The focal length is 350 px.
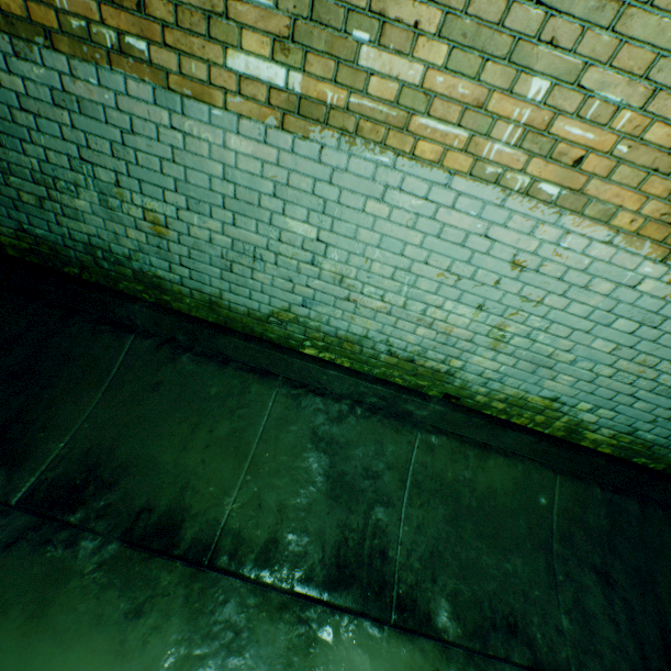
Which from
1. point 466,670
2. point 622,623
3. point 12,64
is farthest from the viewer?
point 622,623

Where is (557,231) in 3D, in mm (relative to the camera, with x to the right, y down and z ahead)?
(1217, -572, 1915)

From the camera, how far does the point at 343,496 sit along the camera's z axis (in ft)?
8.77

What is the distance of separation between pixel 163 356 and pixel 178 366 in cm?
15

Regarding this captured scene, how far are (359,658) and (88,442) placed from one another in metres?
2.32

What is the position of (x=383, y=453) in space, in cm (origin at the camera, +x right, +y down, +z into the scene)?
(40, 96, 286)

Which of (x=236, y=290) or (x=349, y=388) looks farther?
(x=349, y=388)

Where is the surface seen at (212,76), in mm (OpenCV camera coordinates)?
(-619, -1304, 1794)

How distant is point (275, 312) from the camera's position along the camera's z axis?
273 cm

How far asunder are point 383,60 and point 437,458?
2682 mm

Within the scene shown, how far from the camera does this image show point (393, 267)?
2.27m

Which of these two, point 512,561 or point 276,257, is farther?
point 512,561

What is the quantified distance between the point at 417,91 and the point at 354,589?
2.91 m

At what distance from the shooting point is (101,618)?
79.6 inches

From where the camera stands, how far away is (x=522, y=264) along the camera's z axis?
6.81 feet

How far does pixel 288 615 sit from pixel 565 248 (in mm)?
2796

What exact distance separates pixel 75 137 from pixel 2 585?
2.65m

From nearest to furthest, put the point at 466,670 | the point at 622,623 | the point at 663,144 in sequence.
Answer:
the point at 663,144 < the point at 466,670 < the point at 622,623

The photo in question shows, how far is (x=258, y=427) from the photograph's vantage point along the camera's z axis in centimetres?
281

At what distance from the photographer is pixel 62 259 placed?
112 inches

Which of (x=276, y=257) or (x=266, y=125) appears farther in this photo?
(x=276, y=257)

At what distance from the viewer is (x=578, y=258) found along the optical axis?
1.99 m

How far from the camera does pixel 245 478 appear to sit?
103 inches
